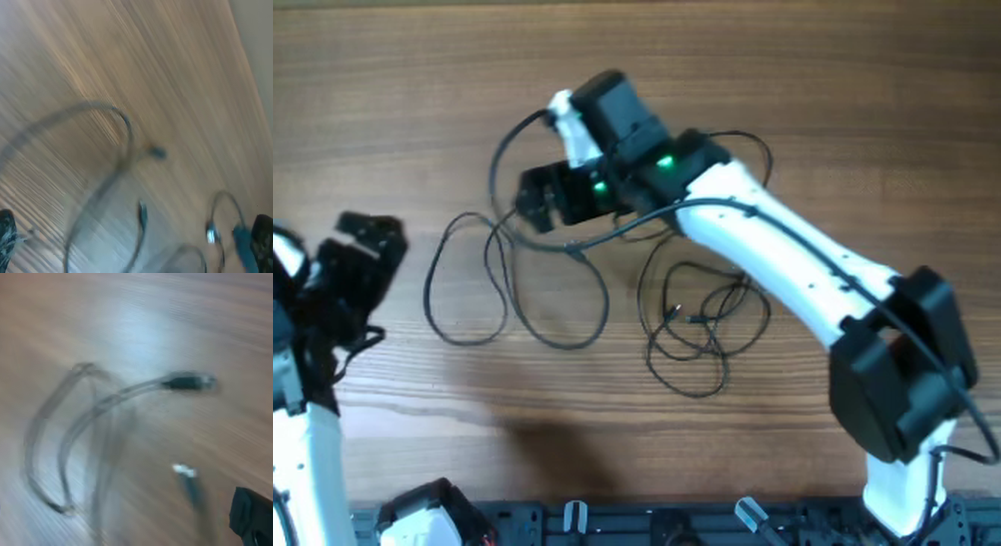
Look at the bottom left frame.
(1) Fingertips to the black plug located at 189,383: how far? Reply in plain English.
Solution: Approximately 0.162 metres.
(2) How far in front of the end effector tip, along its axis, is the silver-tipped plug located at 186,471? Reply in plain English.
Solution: 0.109 metres ahead.
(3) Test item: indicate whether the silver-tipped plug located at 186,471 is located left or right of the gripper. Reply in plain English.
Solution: I'd say right.
